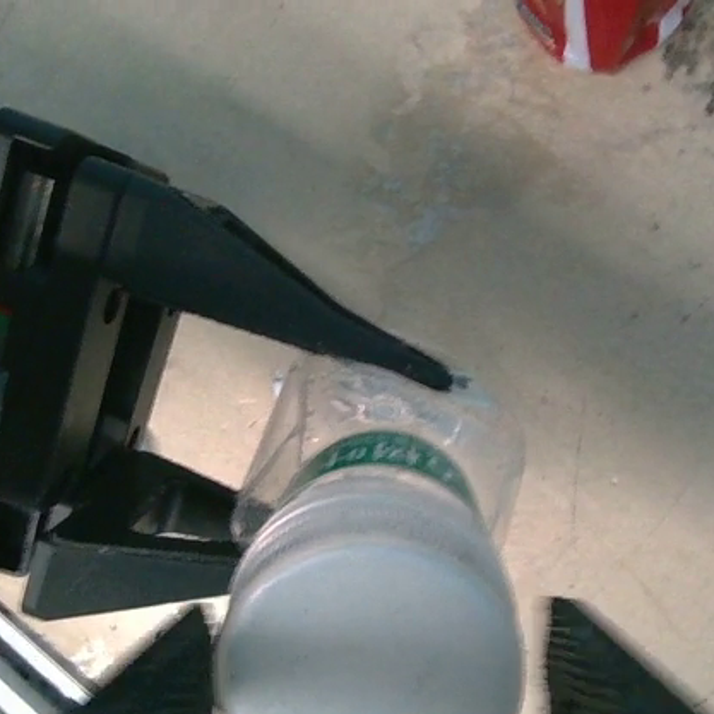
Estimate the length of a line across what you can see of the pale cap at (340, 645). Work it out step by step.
True size ≈ 3.7 cm
Opposite edges: (223, 625), (522, 676)
Size in the image = √((522 − 223)² + (676 − 625)²) = 303 px
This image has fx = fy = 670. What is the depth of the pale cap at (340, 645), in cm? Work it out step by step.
Distance from the camera = focal length × true size / size in the image = 670 × 3.7 / 303 = 8.2 cm
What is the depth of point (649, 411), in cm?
28.2
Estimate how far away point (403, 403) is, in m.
0.14
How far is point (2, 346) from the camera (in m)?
0.13
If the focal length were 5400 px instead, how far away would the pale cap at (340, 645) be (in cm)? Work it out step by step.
Distance from the camera = focal length × true size / size in the image = 5400 × 3.7 / 303 = 65.9 cm
